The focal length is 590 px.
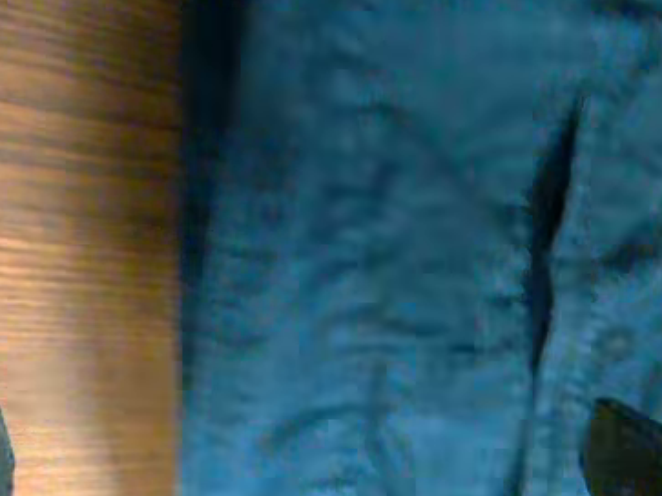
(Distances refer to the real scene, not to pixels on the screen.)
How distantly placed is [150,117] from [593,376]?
201mm

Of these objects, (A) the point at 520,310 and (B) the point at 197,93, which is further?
(A) the point at 520,310

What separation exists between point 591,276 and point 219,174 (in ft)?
0.501

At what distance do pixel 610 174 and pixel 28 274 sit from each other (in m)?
0.190

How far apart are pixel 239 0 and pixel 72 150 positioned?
0.049 meters

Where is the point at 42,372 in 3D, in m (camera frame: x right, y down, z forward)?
(-0.066, 0.028, 0.133)

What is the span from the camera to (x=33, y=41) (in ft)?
0.367

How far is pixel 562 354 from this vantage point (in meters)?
0.228

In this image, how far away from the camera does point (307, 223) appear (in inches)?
6.18

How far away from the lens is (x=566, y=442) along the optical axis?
9.54 inches

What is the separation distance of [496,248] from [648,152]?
76mm

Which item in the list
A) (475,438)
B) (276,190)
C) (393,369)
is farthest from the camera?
(475,438)

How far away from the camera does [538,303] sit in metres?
0.214

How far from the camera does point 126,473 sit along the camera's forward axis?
151mm

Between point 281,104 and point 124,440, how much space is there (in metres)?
0.093

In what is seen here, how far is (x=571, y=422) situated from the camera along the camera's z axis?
0.793 feet

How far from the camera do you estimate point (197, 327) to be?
0.487ft

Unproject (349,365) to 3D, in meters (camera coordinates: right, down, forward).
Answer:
(0.005, 0.035, 0.178)

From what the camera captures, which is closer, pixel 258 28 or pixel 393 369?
pixel 258 28

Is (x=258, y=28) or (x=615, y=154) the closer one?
(x=258, y=28)

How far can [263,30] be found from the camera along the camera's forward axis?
0.134m

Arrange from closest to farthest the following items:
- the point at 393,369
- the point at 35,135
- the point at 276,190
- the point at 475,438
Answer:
1. the point at 35,135
2. the point at 276,190
3. the point at 393,369
4. the point at 475,438

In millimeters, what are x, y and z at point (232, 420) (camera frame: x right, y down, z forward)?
(-27, 47, 162)
